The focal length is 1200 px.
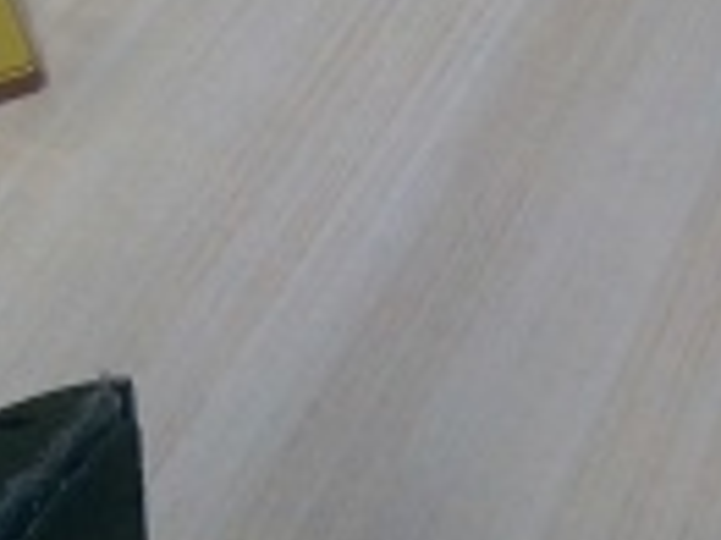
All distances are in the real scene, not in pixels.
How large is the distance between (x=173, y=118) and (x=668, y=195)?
0.214 feet

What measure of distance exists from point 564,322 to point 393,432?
0.03 metres

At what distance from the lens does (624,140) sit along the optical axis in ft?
0.51

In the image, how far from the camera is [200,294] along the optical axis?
14.7 centimetres

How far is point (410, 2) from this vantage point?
171 mm

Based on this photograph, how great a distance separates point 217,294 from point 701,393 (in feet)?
0.19

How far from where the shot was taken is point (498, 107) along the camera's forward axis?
0.16 meters

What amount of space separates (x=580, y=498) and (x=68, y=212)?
73 mm

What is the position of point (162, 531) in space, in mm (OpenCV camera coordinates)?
(-21, 29, 132)

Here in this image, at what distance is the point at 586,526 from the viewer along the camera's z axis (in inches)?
5.07

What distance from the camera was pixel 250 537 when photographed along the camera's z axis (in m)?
0.13

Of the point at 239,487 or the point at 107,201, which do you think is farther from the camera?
the point at 107,201

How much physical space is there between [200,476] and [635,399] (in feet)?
0.17

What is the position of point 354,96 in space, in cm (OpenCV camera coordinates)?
(0.0, -2.3, 16.3)

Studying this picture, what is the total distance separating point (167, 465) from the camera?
136mm

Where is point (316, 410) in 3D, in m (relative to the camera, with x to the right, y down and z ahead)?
(-0.005, 0.016, 0.139)

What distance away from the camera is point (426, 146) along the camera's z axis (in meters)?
0.16

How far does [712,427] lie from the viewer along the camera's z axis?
13.4 centimetres
